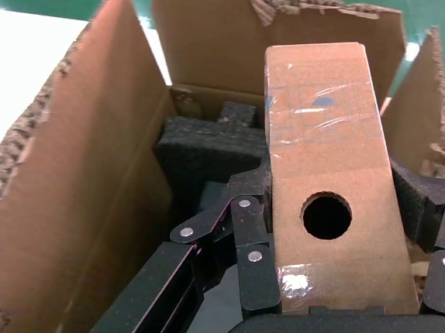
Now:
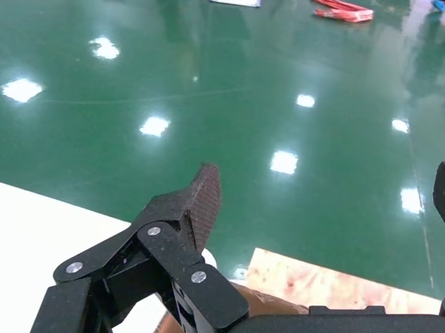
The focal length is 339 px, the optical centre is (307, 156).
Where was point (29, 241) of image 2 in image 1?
[7, 40]
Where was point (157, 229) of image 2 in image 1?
on the gripper
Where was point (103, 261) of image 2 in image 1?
on the gripper
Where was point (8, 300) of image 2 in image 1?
[9, 84]
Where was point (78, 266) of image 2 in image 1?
on the gripper
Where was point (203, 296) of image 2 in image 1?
on the gripper
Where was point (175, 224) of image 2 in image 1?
on the gripper
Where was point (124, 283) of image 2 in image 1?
on the gripper
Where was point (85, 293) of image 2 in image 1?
on the gripper
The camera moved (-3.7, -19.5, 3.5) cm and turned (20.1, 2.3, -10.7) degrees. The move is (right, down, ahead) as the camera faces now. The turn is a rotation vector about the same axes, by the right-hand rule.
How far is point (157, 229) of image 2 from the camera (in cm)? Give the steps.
In image 1: it moves with the camera, so can't triangulate
Depth by eye ≈ 10.1 cm
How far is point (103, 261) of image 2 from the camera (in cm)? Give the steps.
In image 1: it moves with the camera, so can't triangulate
Depth by eye ≈ 8.9 cm
